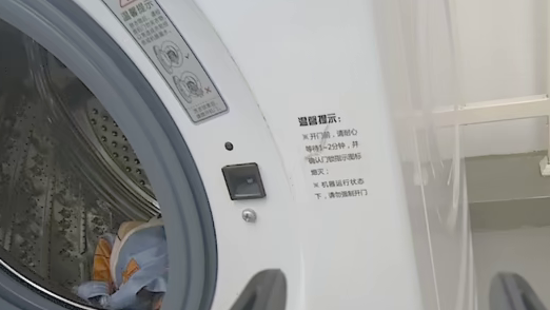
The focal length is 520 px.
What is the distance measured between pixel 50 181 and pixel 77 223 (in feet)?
0.215

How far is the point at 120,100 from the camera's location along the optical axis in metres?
0.296

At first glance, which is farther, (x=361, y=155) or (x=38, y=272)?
(x=38, y=272)

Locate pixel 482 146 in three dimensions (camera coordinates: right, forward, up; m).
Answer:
(0.421, 1.006, 0.020)

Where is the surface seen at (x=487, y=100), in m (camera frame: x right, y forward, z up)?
(0.409, 0.956, 0.107)

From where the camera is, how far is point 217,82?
275 millimetres

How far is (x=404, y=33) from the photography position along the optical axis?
245 millimetres

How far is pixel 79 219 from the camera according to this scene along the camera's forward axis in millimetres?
655

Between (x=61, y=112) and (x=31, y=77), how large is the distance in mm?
54

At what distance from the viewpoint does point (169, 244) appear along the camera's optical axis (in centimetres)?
32.8

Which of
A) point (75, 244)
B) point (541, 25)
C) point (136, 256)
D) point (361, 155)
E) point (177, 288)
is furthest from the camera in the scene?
point (541, 25)

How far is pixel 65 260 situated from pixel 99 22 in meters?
0.366

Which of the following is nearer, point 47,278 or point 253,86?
point 253,86

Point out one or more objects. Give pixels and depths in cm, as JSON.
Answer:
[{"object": "clothes", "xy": [131, 275], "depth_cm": 51.3}]

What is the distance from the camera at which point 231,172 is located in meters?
0.292

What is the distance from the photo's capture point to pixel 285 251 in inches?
11.83

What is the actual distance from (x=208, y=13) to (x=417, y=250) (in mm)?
154

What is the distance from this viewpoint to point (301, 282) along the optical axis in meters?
0.287
